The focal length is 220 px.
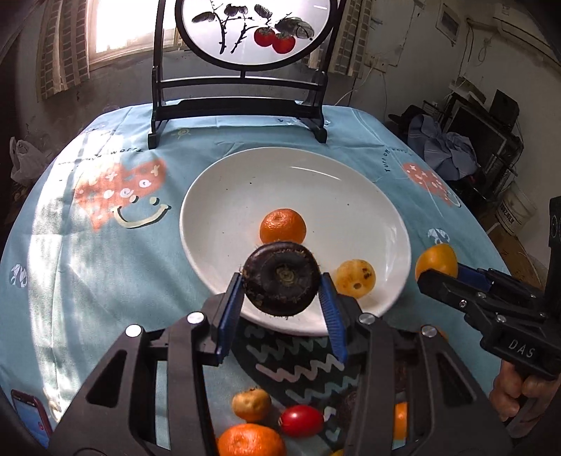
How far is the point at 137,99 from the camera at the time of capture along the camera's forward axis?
0.74 meters

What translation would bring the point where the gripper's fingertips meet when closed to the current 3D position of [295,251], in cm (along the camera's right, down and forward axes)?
(0.8, -1.9, -1.5)

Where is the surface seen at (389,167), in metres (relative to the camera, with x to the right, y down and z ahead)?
(0.221, -0.111, 0.390)

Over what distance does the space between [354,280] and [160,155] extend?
0.32 m

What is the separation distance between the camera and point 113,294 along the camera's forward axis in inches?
5.94

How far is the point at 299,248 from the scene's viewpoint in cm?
11.7

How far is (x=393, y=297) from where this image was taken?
0.17 metres

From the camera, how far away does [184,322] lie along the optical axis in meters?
0.07

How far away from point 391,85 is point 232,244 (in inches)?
54.69

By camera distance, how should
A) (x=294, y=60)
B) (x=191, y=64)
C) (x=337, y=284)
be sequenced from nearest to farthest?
(x=337, y=284)
(x=294, y=60)
(x=191, y=64)

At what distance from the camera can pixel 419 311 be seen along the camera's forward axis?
0.19m

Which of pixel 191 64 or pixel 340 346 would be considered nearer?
pixel 340 346

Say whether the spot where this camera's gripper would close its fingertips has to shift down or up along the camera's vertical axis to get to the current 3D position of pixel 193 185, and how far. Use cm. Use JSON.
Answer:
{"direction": "up", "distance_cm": 7.5}

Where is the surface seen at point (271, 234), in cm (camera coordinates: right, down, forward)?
(-0.8, 1.1, 19.8)

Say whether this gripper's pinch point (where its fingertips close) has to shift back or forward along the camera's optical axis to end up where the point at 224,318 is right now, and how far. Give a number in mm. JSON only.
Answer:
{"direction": "back", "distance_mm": 50}

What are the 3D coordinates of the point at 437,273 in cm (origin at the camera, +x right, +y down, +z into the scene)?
(10.5, 3.4, 11.4)

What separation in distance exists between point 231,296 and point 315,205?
0.20 meters

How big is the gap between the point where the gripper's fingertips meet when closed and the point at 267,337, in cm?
6.8

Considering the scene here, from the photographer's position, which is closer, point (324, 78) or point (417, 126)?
point (324, 78)

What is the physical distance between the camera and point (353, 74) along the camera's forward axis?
2.615ft

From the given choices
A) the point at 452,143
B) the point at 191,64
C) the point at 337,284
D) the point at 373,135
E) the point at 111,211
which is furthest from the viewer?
the point at 452,143

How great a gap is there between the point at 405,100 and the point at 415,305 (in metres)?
1.43

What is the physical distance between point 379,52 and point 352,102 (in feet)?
1.25

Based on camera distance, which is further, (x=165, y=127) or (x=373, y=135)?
(x=373, y=135)

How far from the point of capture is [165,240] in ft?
0.67

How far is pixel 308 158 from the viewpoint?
31.0cm

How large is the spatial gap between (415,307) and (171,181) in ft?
1.13
